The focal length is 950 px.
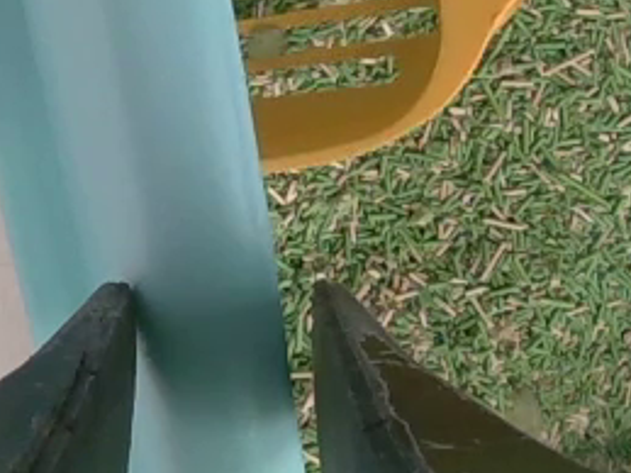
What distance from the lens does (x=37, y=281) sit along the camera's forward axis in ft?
0.556

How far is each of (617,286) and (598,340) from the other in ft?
0.058

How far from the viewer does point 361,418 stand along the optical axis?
0.309 feet

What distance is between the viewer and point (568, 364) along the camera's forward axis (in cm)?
29.9

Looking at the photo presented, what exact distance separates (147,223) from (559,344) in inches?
7.74

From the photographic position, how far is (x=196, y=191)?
0.410 feet

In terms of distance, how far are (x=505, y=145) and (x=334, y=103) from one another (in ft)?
0.242

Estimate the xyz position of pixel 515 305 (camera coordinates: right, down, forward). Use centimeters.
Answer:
(5.9, 2.0, 28.9)

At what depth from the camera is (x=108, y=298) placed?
13.4 cm

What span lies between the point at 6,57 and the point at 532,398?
19.9 cm

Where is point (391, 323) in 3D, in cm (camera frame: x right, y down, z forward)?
(2.1, 2.5, 27.8)

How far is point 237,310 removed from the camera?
0.131 metres

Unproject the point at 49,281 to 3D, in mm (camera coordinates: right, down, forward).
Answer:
(-47, 8, 166)

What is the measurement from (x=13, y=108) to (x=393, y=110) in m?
0.094

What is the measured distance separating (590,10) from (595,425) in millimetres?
128

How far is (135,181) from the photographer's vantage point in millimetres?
127

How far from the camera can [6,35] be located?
5.87 inches

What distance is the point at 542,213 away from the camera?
290 millimetres
